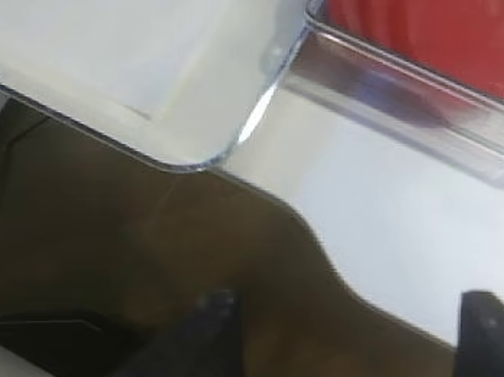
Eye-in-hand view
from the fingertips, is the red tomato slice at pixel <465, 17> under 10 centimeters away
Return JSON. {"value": false}
